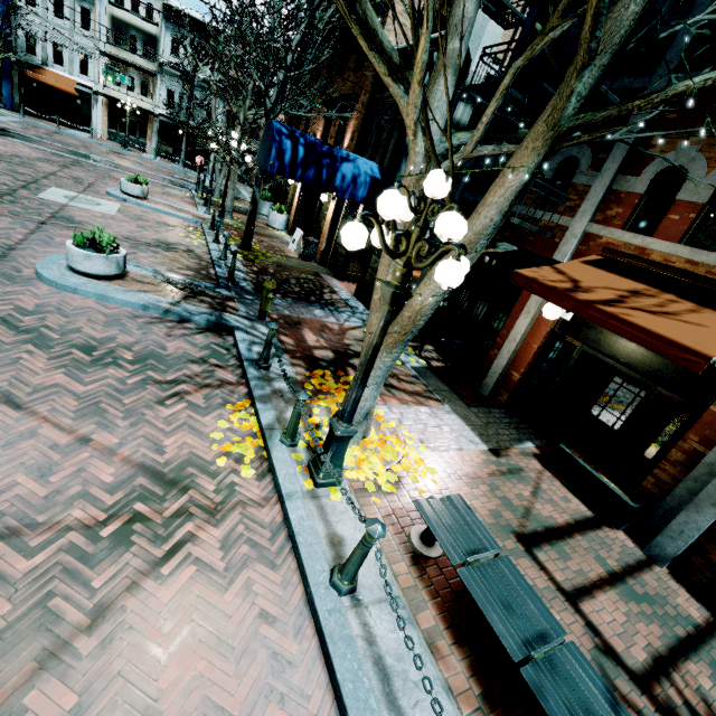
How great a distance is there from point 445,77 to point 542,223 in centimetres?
587

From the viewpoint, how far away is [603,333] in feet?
22.9

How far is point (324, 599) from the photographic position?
10.8ft

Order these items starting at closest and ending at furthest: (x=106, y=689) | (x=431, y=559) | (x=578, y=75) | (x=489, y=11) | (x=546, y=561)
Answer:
(x=106, y=689), (x=578, y=75), (x=431, y=559), (x=546, y=561), (x=489, y=11)

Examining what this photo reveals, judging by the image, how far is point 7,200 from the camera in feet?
33.3

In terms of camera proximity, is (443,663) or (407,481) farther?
(407,481)

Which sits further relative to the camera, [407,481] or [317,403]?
[317,403]

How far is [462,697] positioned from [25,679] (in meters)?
3.21

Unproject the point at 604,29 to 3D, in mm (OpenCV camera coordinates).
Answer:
(2060, -2743, 2990)

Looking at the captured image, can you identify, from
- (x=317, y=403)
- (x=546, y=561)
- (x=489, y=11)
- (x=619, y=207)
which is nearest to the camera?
(x=546, y=561)

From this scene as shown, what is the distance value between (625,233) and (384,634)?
7.43 meters

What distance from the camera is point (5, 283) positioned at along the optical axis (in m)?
6.40

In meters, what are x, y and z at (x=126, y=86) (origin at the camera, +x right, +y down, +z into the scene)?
(-19.58, -22.99, 30.34)

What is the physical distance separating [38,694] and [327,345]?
21.9 feet

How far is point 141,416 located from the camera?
185 inches

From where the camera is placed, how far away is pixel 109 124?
30.9 metres

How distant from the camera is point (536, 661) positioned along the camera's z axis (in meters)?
2.86

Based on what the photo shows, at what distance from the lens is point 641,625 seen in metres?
4.24

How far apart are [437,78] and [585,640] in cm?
636

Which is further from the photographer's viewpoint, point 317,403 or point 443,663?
point 317,403

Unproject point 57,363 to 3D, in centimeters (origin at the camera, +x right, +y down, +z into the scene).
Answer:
(-425, 7, 506)

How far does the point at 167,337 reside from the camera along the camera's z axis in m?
6.60

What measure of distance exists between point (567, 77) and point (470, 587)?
441 cm
